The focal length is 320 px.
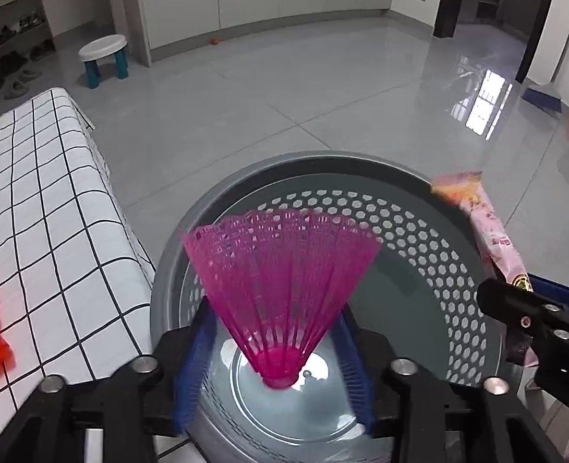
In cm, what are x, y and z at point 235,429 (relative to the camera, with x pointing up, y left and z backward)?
(-11.2, 2.6, -15.4)

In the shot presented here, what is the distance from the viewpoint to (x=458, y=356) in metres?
0.238

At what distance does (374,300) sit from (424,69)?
1.670 m

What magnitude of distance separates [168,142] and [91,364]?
0.966m

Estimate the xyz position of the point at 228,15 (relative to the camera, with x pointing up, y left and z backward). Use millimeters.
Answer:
(1189, 303, -1460)

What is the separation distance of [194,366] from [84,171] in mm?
285

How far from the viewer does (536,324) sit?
0.318 ft

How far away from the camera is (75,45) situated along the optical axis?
1809 mm

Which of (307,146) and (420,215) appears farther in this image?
(307,146)

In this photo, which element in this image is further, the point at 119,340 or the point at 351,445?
the point at 351,445

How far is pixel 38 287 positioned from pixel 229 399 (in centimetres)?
17.4

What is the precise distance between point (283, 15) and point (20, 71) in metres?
2.045

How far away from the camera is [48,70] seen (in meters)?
1.537

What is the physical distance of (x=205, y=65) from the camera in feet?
4.533

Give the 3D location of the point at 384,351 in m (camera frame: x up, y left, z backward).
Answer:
(-0.035, -0.029, -0.086)

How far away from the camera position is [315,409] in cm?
21.5

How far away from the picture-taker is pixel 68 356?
171 millimetres

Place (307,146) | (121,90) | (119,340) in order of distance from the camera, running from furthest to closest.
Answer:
(121,90) > (307,146) > (119,340)

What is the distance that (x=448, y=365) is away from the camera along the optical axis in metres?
0.246

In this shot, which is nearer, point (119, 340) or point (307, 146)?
point (119, 340)

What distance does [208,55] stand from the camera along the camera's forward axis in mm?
1471

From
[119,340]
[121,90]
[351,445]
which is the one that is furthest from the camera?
[121,90]

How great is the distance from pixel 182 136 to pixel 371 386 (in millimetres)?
1097
